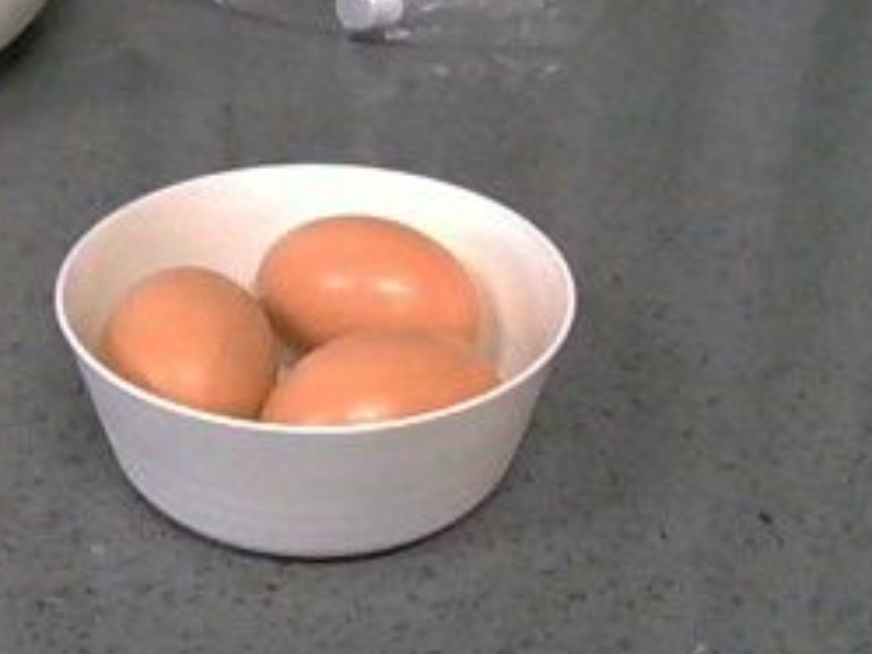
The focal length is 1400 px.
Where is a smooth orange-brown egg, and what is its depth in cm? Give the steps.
Location: (337, 278)
Opposite edges: (256, 284), (466, 275)
Size in pixels = √((466 − 256)² + (284 − 275)²) = 210 px
Actual size ≈ 5.1 cm
Depth = focal length × actual size / size in pixels = 1400 × 5.1 / 210 = 34.0 cm
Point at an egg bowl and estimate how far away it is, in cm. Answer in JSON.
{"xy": [306, 494], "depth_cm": 28.2}
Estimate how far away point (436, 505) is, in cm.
29.6
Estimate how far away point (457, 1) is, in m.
0.573
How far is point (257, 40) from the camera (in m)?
0.583
